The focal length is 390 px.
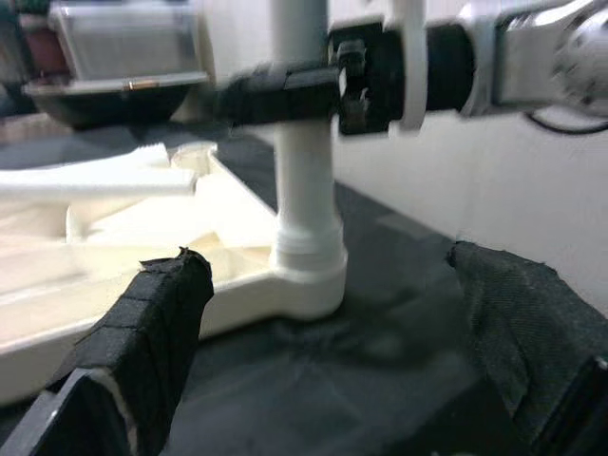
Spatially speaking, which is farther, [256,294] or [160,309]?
[256,294]

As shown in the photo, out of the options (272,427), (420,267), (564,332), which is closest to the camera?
(564,332)

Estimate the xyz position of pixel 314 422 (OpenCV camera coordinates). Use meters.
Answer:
(0.005, 0.105, 0.212)

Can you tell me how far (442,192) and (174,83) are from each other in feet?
2.19

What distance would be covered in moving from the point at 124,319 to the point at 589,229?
346 mm

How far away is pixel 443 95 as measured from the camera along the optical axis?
0.638ft

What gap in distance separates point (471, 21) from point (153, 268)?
0.629 ft

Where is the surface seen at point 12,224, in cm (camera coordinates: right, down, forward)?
(-27.9, -0.7, 36.3)

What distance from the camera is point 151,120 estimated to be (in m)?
0.87

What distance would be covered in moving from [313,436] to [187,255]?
15.7 cm

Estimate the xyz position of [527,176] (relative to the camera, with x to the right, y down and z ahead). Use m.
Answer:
(0.193, -0.048, 0.331)

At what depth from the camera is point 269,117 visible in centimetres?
19.2

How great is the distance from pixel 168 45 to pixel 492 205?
0.76m

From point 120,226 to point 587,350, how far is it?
0.41m

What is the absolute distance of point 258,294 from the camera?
0.28 m

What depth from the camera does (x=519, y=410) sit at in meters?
0.07

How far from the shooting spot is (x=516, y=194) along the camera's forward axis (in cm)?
34.3

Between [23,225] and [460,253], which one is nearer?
[460,253]

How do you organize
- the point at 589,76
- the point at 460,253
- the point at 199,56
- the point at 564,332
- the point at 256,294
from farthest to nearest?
the point at 199,56 > the point at 256,294 > the point at 589,76 > the point at 460,253 > the point at 564,332

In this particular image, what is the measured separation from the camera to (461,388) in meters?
0.23

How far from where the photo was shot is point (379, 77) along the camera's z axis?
185 mm

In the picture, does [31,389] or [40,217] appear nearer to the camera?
[31,389]

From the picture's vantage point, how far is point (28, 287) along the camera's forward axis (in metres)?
0.30
